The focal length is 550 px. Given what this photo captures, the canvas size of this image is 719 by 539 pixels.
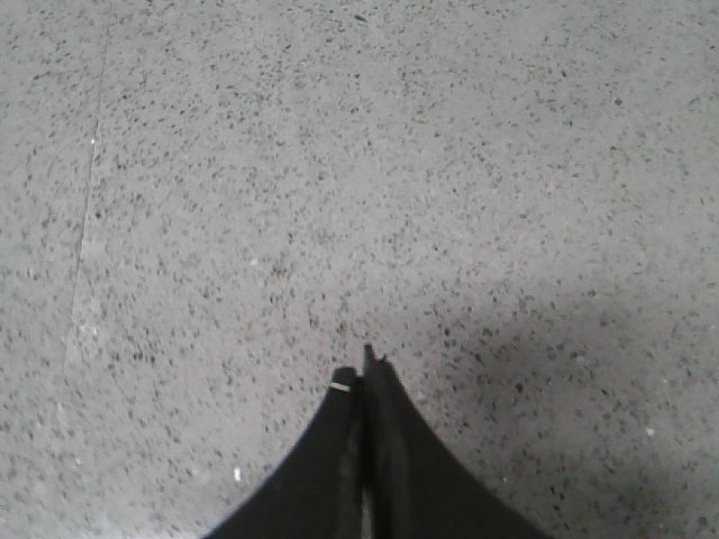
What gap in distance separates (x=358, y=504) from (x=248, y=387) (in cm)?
14.0

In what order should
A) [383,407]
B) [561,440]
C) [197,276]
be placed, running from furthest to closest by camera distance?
1. [197,276]
2. [561,440]
3. [383,407]

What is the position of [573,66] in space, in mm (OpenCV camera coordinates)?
(101, -88, 258)

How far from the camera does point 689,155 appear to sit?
0.789 ft

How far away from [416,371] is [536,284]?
0.197 feet

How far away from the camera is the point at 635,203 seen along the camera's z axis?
23.3 cm

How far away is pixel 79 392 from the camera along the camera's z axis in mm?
212

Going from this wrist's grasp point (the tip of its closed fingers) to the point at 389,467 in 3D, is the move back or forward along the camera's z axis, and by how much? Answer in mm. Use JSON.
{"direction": "back", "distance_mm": 39}

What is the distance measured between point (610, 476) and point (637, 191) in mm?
116

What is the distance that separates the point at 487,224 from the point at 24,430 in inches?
7.73

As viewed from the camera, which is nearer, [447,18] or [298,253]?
[298,253]

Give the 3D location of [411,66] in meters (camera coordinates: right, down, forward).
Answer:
(0.026, -0.089, 0.261)

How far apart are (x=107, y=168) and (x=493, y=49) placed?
185 millimetres

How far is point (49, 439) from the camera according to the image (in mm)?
206

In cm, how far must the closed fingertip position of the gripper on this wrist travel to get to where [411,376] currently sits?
9.7

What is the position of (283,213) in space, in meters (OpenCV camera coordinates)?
(-0.031, -0.018, 0.236)

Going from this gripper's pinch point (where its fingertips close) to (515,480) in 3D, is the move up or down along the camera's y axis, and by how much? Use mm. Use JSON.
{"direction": "down", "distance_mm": 47}

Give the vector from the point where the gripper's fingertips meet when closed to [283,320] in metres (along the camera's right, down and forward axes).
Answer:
(-0.032, -0.006, 0.103)

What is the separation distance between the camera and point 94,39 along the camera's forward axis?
0.271 meters

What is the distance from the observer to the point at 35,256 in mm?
232

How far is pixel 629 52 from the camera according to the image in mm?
260

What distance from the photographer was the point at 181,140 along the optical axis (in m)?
0.250

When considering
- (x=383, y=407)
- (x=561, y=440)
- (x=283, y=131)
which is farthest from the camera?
(x=283, y=131)

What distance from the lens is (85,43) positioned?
27.0 cm

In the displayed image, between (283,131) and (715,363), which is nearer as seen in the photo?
(715,363)

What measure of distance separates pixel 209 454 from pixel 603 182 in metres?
0.193

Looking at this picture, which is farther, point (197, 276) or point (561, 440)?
point (197, 276)
